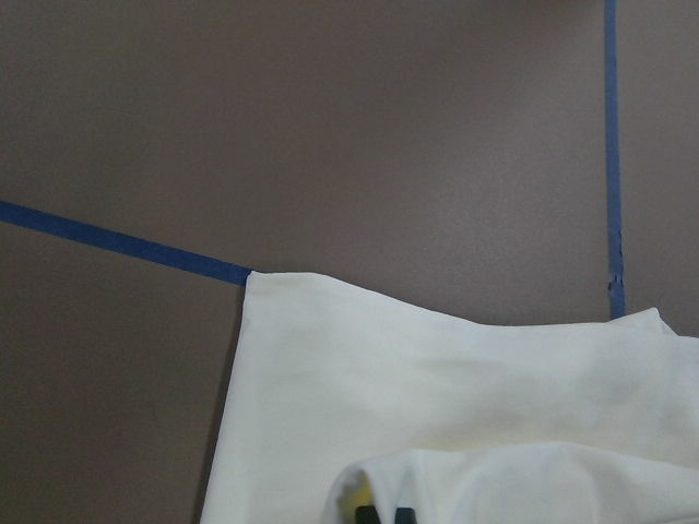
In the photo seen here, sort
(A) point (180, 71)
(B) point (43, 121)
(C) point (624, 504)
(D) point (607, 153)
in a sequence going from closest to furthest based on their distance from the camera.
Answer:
(C) point (624, 504), (B) point (43, 121), (A) point (180, 71), (D) point (607, 153)

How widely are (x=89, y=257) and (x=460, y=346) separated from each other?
18.7cm

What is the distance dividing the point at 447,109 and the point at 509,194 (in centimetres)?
6.8

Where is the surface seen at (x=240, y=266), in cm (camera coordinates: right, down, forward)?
(-5.6, 0.1, 25.8)

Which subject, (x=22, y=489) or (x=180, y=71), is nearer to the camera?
(x=22, y=489)

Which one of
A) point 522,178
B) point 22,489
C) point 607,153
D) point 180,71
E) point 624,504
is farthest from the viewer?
point 607,153

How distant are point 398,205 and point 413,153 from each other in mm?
39

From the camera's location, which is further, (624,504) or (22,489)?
(624,504)

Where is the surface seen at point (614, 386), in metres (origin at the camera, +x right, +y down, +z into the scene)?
(0.138, 0.064, 0.265)

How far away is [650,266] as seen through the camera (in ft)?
1.028

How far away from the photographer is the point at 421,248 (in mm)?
282

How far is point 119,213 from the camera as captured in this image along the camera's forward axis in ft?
0.841

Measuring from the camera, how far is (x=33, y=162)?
25.7cm

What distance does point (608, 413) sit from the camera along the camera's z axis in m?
0.262

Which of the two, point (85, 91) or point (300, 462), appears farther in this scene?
point (85, 91)

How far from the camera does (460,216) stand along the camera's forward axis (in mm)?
296

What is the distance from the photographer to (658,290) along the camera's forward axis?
0.308m

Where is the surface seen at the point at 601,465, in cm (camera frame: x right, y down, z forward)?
(11.5, 9.2, 23.1)

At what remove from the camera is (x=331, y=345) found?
0.808 feet

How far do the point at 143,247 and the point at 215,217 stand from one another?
0.038 meters

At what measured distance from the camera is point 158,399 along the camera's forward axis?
0.748 feet

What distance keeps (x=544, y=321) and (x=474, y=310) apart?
0.135 ft

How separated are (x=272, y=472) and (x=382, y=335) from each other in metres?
0.081
